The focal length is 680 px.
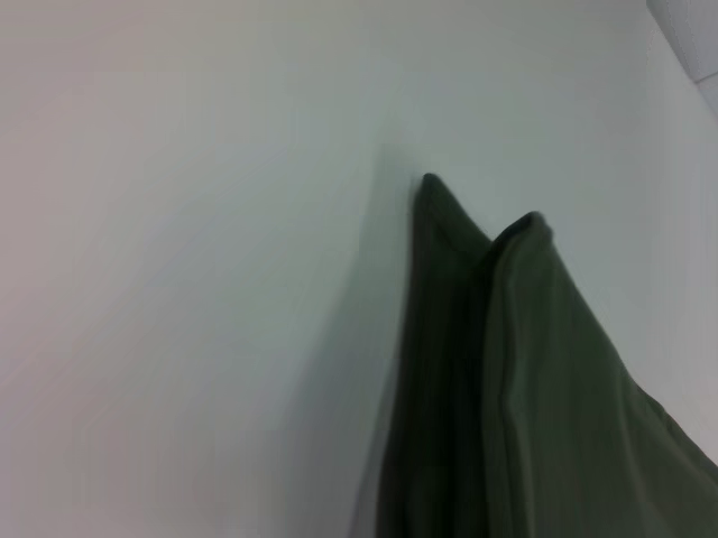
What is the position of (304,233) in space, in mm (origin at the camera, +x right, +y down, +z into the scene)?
(-16, -14, 236)

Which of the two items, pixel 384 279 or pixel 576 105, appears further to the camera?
pixel 576 105

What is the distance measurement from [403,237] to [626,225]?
292 mm

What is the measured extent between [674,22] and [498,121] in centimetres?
55.6

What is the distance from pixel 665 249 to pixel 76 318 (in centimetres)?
51.7

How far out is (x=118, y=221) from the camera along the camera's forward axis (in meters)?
0.183

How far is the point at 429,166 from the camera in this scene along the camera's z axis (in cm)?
31.6

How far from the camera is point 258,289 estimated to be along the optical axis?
0.212 meters

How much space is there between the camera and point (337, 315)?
237mm

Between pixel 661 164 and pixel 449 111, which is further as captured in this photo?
pixel 661 164

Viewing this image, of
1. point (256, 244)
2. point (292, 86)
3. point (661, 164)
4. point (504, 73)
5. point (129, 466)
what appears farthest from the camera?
point (661, 164)

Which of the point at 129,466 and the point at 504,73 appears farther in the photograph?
the point at 504,73

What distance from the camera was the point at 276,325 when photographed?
21.4cm

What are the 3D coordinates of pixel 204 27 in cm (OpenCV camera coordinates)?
(-4.9, -8.3, 23.1)

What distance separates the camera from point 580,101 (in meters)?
0.516

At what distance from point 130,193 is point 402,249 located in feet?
0.402

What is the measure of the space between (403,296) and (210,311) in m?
0.096

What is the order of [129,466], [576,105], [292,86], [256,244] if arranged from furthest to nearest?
1. [576,105]
2. [292,86]
3. [256,244]
4. [129,466]

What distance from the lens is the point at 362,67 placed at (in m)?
0.299

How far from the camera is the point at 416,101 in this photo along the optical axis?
0.326 meters

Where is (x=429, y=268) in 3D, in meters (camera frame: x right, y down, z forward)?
(0.033, -0.002, 0.289)

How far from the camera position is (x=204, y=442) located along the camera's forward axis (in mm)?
182

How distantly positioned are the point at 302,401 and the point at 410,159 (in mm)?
136
